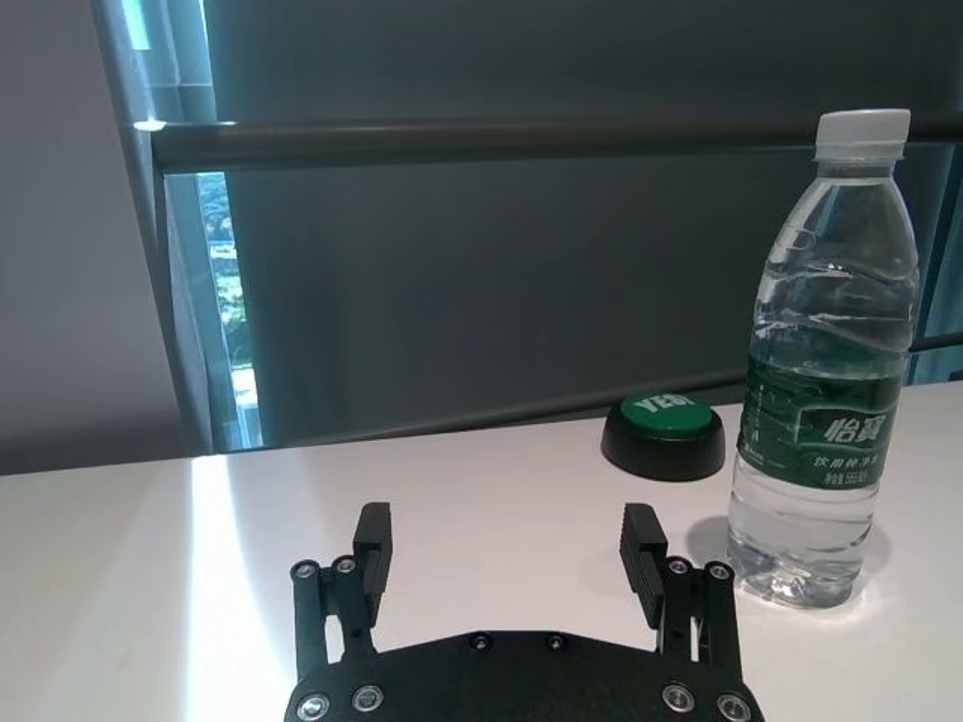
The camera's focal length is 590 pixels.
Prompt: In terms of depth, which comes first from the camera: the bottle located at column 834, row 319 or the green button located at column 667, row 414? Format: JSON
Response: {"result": "bottle"}

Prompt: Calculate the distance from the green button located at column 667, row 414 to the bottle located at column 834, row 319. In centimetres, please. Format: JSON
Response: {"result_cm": 17.4}

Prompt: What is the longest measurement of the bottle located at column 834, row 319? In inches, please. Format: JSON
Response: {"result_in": 8.7}

